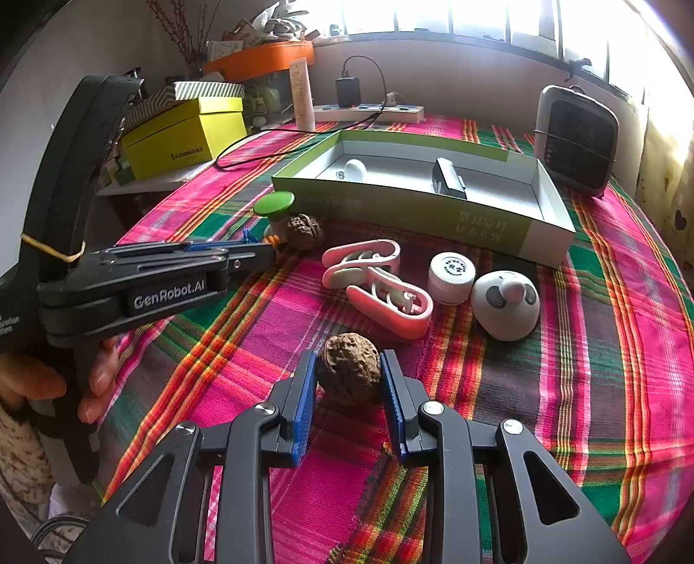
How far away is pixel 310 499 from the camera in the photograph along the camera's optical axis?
0.286 ft

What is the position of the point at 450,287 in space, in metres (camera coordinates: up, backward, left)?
(0.002, -0.135, -0.057)

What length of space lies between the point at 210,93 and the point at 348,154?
33.6 centimetres

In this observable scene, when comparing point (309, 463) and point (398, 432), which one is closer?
point (398, 432)

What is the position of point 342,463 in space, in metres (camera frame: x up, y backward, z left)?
(-0.074, -0.098, 0.001)

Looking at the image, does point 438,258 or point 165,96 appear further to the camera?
point 165,96

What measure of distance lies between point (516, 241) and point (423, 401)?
0.453 feet

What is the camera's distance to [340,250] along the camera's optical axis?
16.3cm

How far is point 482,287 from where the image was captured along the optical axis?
131 millimetres

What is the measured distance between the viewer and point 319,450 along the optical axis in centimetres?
10.2

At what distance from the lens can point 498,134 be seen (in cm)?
38.5

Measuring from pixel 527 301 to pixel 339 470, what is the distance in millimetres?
126

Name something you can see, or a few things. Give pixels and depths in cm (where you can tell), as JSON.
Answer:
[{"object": "white jar", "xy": [451, 278], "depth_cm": 13.5}, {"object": "grey fan heater", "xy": [575, 139]}, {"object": "white round toy", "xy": [505, 304], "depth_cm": 12.2}]

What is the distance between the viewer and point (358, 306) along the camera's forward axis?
5.70 inches

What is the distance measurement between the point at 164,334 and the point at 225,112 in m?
0.472

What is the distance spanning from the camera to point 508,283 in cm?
12.3

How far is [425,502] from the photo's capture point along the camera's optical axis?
0.081 meters

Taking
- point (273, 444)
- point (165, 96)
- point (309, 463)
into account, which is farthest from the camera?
point (165, 96)
